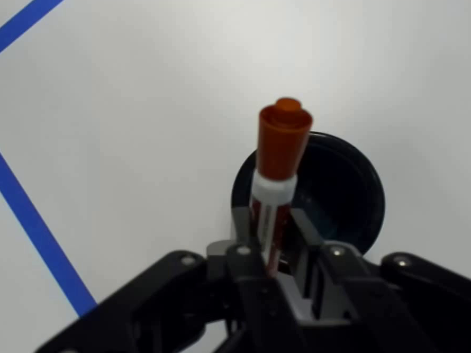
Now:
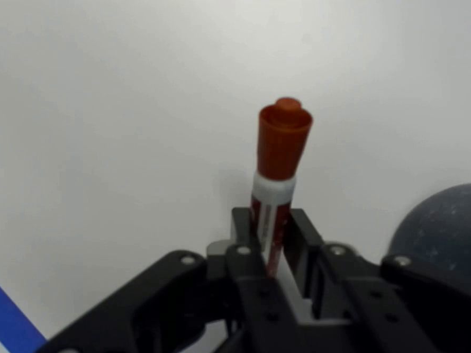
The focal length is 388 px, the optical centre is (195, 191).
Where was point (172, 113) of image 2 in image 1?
[135, 104]
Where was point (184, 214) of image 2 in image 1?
[135, 162]
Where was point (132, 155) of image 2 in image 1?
[110, 126]
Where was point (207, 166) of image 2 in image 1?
[150, 135]
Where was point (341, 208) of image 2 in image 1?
[222, 164]
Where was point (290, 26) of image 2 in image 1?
[203, 61]
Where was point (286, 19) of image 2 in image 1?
[201, 58]
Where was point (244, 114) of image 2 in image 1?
[173, 108]
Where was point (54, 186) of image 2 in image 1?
[65, 140]
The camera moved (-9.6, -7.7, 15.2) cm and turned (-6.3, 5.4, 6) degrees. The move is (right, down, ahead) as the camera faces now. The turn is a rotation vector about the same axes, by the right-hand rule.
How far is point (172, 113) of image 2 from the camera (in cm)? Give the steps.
Same point in image 1: (135, 104)
Lens distortion: small
Without the rotation = (135, 104) rotated by (6.3, -5.4, -6) degrees = (83, 65)
Shift in x = 83 - 172 = -89 px
Pixels from centre = 83 - 195 = -112 px
Depth = (focal length · move right - pixels from centre · move ahead) / shift = (388 · (-9.6) - (-112) · 15.2) / (-89) = (-3724.8 - (-1702.4)) / (-89) = -2022.4 / (-89) = 22.7 cm
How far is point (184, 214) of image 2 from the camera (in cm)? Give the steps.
Same point in image 1: (135, 162)
Lens distortion: small
Without the rotation = (135, 162) rotated by (6.3, -5.4, -6) degrees = (91, 126)
Shift in x = 91 - 184 = -93 px
Pixels from centre = 91 - 195 = -104 px
Depth = (focal length · move right - pixels from centre · move ahead) / shift = (388 · (-9.6) - (-104) · 15.2) / (-93) = (-3724.8 - (-1580.8)) / (-93) = -2144 / (-93) = 23.1 cm
